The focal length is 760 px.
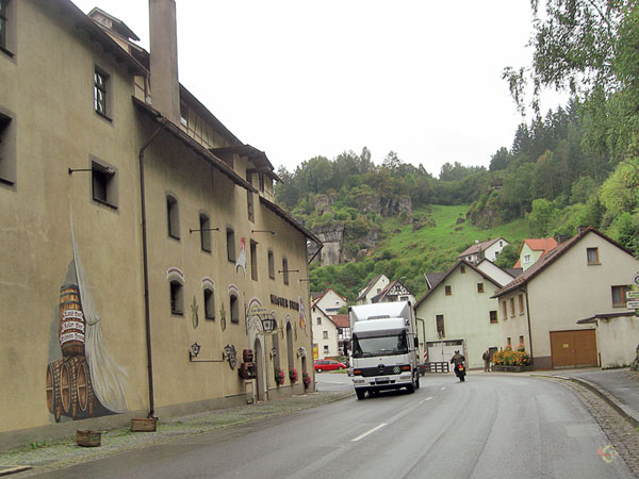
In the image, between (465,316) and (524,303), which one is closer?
(524,303)

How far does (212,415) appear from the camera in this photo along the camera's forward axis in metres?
23.5

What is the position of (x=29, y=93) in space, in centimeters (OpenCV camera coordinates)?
(-626, -316, 1638)

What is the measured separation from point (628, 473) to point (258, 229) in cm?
2747

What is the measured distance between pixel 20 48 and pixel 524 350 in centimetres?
4049

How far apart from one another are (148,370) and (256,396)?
444 inches

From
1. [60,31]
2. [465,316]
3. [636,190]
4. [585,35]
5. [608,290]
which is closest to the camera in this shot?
[60,31]

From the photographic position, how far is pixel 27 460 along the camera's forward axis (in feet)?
42.4

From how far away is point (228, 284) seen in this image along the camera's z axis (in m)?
29.7

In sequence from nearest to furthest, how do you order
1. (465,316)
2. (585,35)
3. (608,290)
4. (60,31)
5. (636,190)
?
(60,31)
(585,35)
(636,190)
(608,290)
(465,316)

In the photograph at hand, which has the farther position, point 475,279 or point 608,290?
point 475,279

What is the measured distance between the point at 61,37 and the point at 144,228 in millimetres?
5980

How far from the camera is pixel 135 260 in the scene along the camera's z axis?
2123 centimetres

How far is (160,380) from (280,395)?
14571mm

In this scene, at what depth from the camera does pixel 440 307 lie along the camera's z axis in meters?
69.9

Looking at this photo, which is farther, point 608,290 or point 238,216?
point 608,290

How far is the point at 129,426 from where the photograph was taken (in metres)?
19.7

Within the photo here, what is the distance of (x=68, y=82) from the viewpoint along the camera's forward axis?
18.2m

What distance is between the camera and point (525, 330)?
5106 cm

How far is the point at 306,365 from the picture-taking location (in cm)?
4181

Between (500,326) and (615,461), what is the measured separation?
54.7 m

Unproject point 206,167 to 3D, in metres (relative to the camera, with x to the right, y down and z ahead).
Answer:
(-4.23, -2.68, 28.33)

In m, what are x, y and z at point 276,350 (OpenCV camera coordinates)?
(-2.07, 5.33, 36.41)
